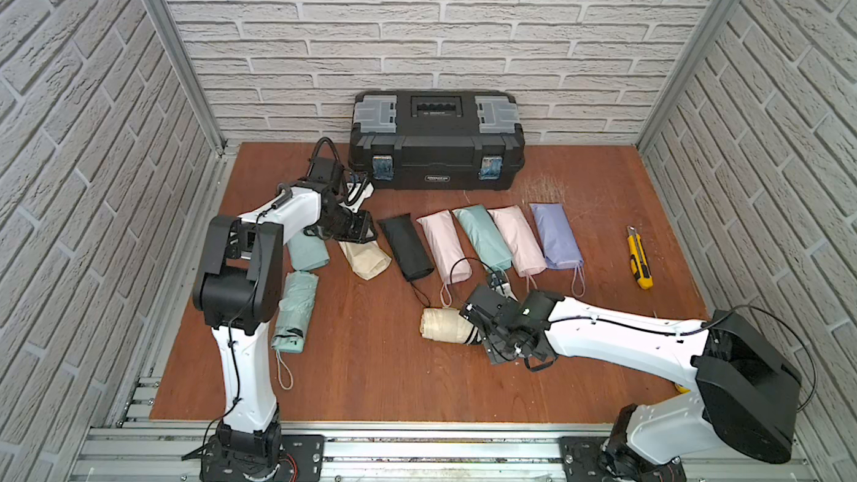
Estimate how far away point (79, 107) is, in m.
0.74
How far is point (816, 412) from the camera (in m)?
0.74
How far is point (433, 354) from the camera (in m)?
0.87
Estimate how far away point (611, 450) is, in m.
0.68
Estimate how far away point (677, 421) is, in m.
0.55
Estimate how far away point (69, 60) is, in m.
0.71
